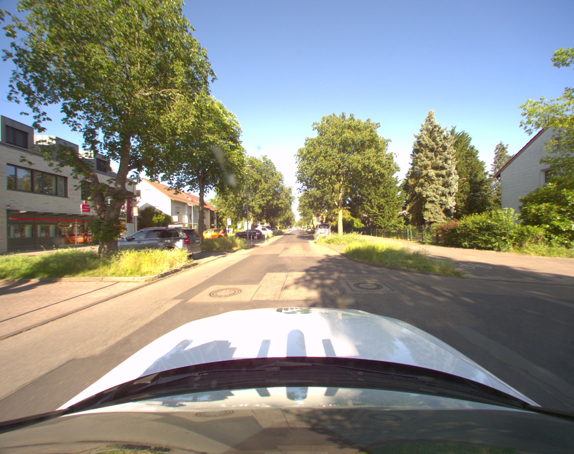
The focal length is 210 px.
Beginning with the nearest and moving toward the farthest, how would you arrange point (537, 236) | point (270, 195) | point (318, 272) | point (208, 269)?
point (318, 272) → point (208, 269) → point (537, 236) → point (270, 195)

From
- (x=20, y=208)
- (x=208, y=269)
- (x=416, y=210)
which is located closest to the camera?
(x=208, y=269)

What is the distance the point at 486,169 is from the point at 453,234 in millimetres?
30776

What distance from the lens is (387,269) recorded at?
7607 millimetres

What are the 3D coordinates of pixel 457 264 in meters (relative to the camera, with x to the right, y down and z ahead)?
(6.17, 1.41, 7.94)

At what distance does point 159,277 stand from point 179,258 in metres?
1.61

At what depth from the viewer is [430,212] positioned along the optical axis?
26932 mm

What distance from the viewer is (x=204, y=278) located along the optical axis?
22.9 ft

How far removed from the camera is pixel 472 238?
11407 mm

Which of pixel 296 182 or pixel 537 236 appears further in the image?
pixel 296 182

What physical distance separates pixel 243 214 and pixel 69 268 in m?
32.3

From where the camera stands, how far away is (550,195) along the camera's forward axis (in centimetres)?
960

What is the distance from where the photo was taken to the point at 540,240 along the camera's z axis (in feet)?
30.4

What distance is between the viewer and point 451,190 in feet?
84.7

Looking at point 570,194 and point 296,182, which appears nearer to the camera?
point 570,194

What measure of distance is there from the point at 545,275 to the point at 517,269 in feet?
2.60

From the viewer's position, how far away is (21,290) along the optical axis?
5921mm

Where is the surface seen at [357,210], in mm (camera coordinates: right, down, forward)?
(8508, -1981, 27633)

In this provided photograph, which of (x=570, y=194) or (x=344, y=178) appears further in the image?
(x=344, y=178)

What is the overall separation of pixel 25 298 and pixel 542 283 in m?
13.0

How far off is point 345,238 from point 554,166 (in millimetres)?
12502

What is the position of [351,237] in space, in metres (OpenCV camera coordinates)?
(5.25, 0.97, 18.60)

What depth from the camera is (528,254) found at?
357 inches
